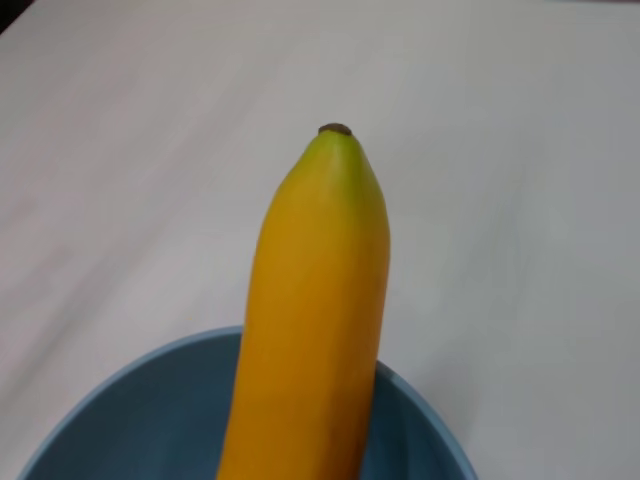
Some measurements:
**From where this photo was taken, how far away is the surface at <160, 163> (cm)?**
43

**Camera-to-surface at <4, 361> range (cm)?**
35

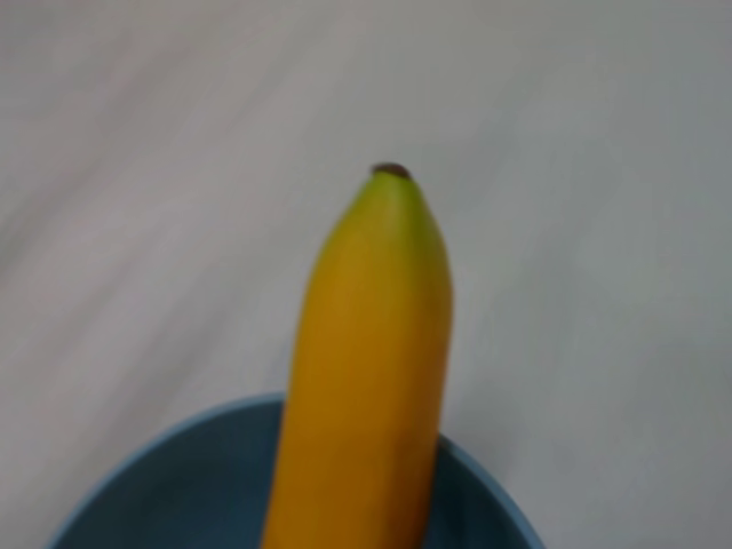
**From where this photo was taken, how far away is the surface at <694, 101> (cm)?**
31

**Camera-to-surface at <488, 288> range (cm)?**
28

